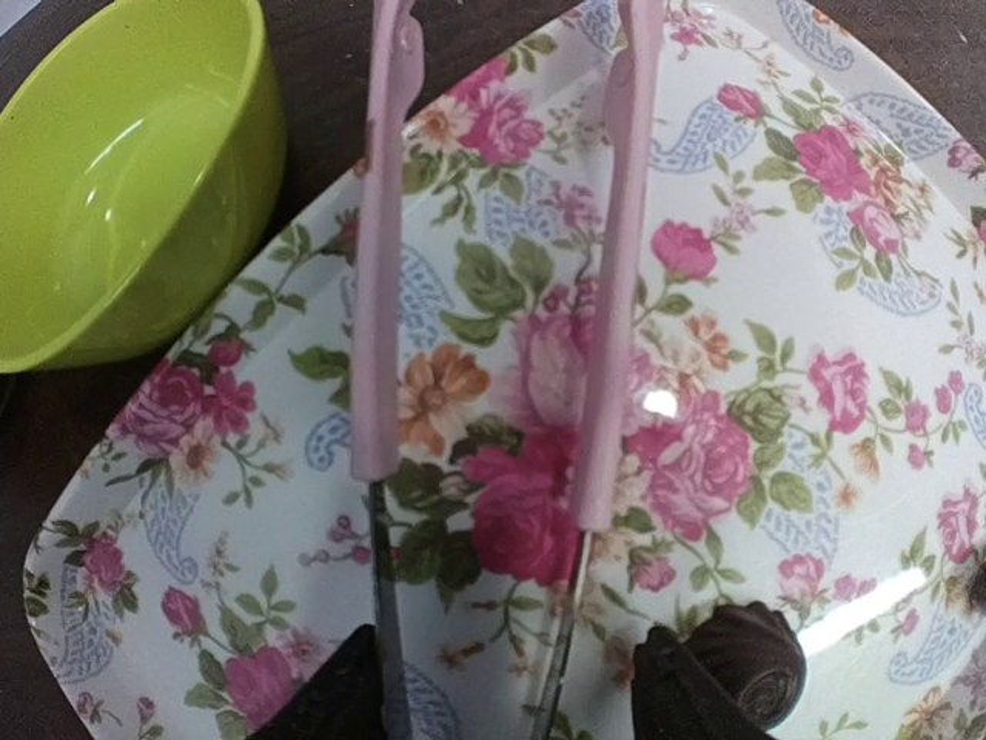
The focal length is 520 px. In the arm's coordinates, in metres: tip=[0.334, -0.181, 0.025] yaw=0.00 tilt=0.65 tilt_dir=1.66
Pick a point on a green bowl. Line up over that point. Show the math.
Green bowl: at (142, 137)
Spot straight below the gripper: (514, 643)
Gap right in the image ~ -0.120 m
Gap up in the image ~ 0.137 m
Image right, in the arm's axes = (cos(yaw), sin(yaw)) = (cos(0.00), sin(0.00)) = (1.000, 0.000)
Image up, in the arm's axes = (-sin(yaw), cos(yaw)) = (0.000, 1.000)
Move = gap right * image right + gap up * image up = -0.120 * (1.000, 0.000) + 0.137 * (0.000, 1.000) = (-0.120, 0.137) m
New position = tip + move = (0.334, -0.181) + (-0.120, 0.137) = (0.214, -0.044) m
Distance to move = sqrt((-0.120)**2 + 0.137**2) = 0.182 m
Lined up before the move (within 0.02 m)? 0.182 >= 0.02, so no
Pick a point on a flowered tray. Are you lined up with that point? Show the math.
Flowered tray: at (803, 474)
Spot straight below the gripper: (514, 643)
Gap right in the image ~ 0.065 m
Gap up in the image ~ 0.034 m
Image right, in the arm's axes = (cos(yaw), sin(yaw)) = (cos(0.00), sin(0.00)) = (1.000, 0.000)
Image up, in the arm's axes = (-sin(yaw), cos(yaw)) = (0.000, 1.000)
Move = gap right * image right + gap up * image up = 0.065 * (1.000, 0.000) + 0.034 * (0.000, 1.000) = (0.065, 0.034) m
New position = tip + move = (0.334, -0.181) + (0.065, 0.034) = (0.399, -0.147) m
Distance to move = sqrt(0.065**2 + 0.034**2) = 0.073 m
Lined up (within 0.02 m)? 0.073 >= 0.02, so no
